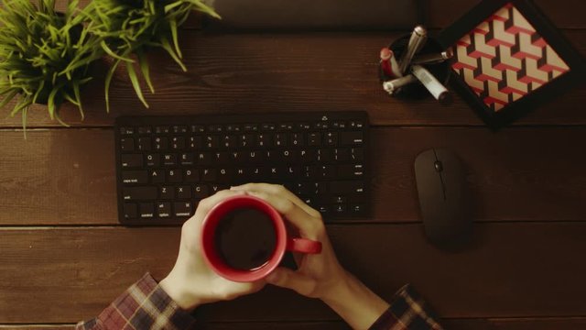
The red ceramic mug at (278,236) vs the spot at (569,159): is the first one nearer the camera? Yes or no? yes
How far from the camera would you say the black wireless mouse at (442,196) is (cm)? 75.0 centimetres
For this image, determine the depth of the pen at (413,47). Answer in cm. 69.6 centimetres
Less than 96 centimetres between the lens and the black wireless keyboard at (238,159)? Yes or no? yes
